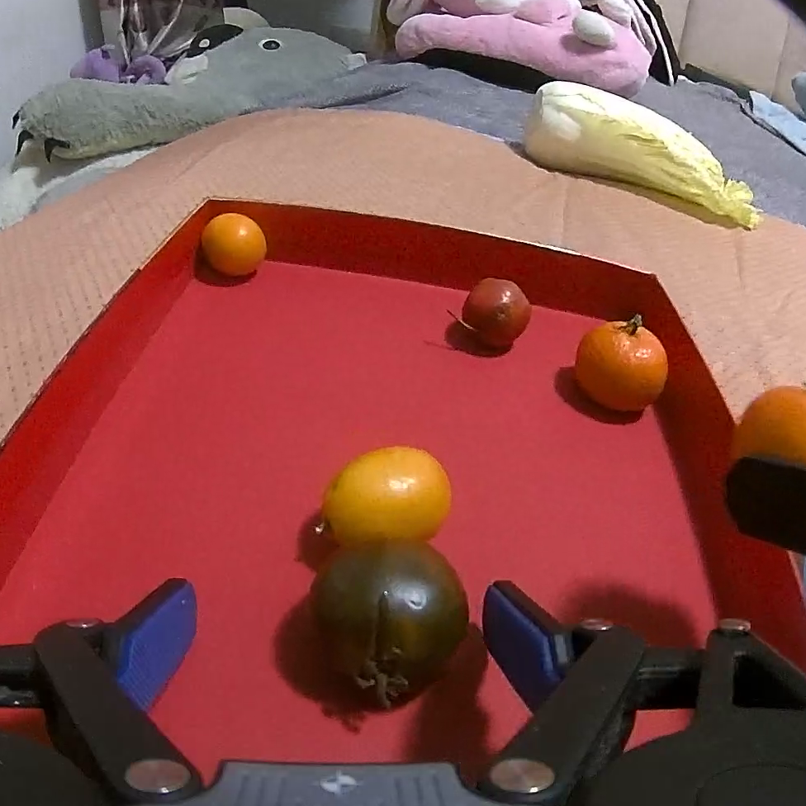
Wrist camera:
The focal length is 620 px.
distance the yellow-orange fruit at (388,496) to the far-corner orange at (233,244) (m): 0.174
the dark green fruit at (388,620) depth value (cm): 13.7
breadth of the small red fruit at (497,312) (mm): 30
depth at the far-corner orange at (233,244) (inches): 11.3
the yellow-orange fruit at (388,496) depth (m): 0.170
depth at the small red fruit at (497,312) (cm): 25.9
